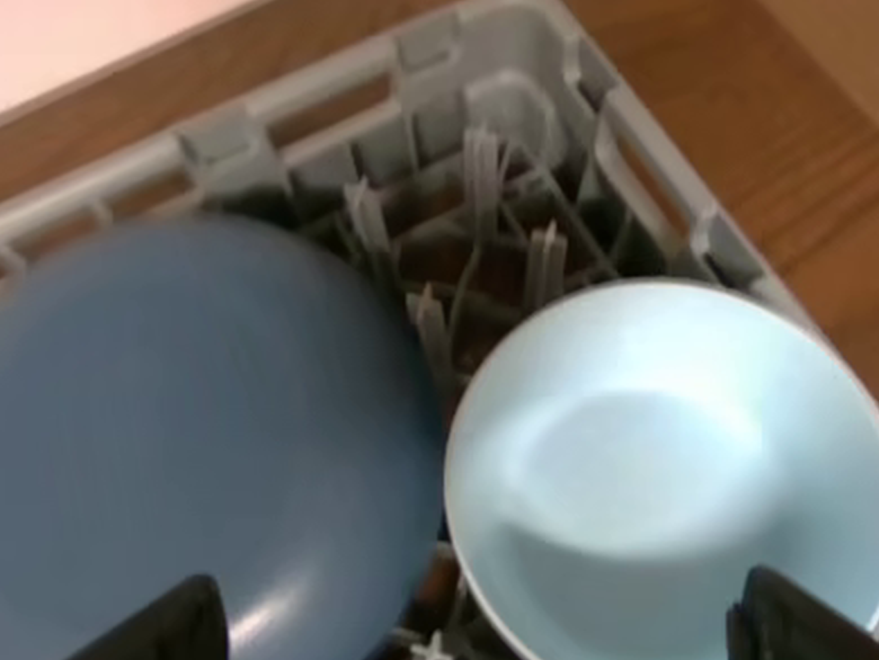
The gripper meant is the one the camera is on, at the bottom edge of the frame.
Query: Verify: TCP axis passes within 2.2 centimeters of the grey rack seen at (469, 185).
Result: yes
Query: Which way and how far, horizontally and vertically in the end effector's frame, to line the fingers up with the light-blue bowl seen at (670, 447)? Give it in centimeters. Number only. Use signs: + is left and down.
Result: -6.2, 4.5
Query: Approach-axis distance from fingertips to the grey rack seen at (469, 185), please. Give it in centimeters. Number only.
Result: 25.2
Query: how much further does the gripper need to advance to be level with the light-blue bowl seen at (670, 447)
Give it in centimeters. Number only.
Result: 12.4
